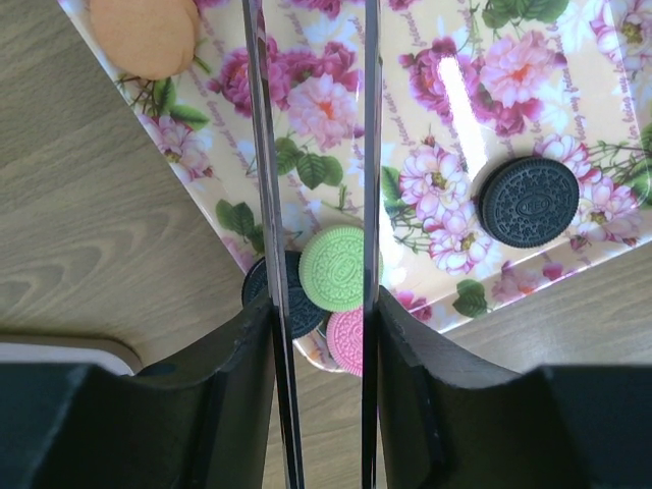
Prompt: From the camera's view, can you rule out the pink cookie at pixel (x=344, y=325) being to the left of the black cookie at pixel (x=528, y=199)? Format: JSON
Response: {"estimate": "no"}

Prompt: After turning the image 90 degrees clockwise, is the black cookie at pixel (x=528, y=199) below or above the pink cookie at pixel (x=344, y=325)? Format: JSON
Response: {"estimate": "below"}

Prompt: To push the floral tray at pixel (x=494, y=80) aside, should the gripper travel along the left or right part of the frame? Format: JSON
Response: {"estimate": "right"}

